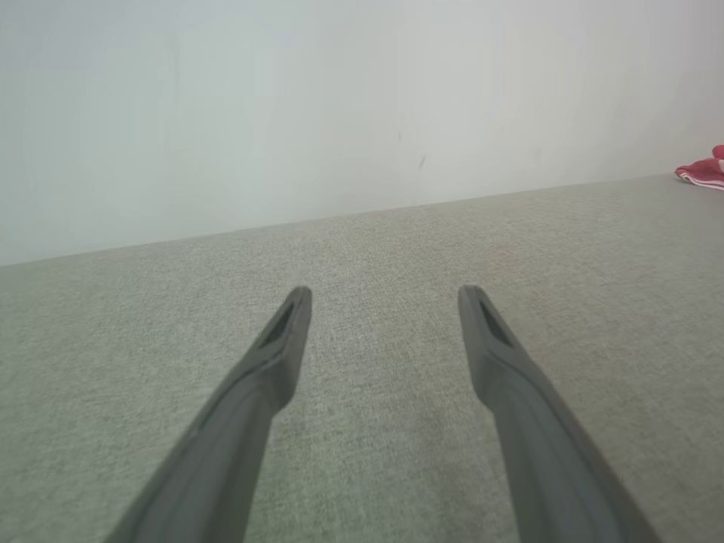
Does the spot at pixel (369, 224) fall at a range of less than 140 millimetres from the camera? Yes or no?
no
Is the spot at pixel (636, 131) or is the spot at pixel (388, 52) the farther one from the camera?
spot at pixel (636, 131)
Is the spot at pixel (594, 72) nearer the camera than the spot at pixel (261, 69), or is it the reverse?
spot at pixel (261, 69)
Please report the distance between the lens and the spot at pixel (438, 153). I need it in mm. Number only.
511
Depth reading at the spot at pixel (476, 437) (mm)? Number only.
129
